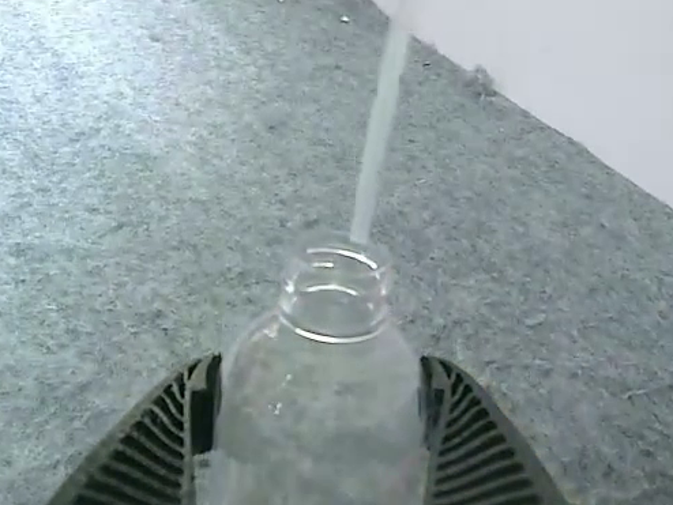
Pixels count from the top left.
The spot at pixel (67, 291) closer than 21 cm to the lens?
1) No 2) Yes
1
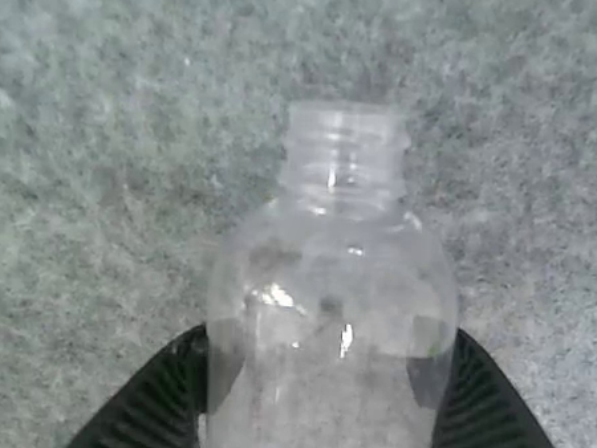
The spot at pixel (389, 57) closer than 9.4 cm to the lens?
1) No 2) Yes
1
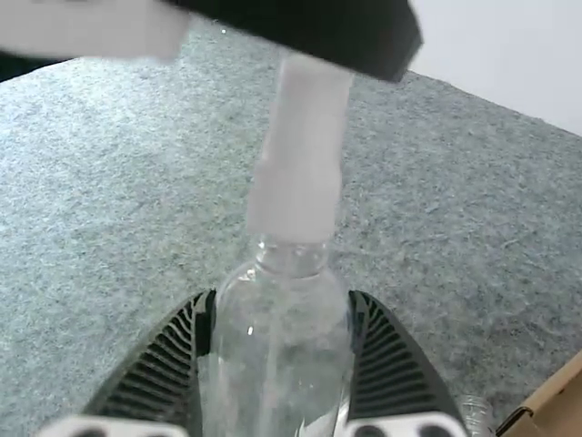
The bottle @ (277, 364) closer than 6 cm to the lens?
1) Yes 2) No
2
